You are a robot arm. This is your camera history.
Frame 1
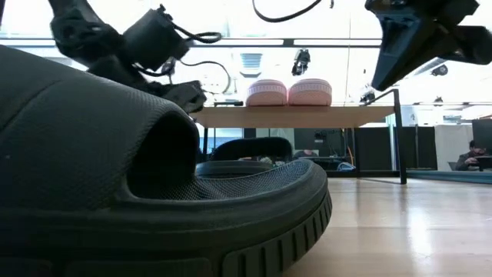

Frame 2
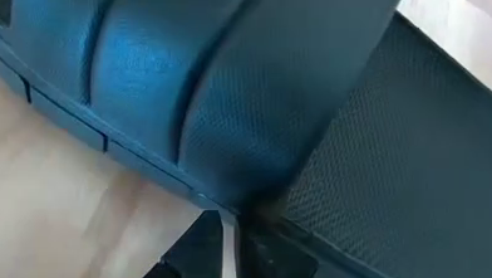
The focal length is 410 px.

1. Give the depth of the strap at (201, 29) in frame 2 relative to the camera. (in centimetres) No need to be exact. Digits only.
10
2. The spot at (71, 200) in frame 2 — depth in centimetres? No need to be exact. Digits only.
12
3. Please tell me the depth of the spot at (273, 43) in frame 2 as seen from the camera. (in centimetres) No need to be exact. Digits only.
10
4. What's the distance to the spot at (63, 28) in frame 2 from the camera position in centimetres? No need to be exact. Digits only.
10
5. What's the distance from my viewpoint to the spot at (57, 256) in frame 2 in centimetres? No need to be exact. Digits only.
12
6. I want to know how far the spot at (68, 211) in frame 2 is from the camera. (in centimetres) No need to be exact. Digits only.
12
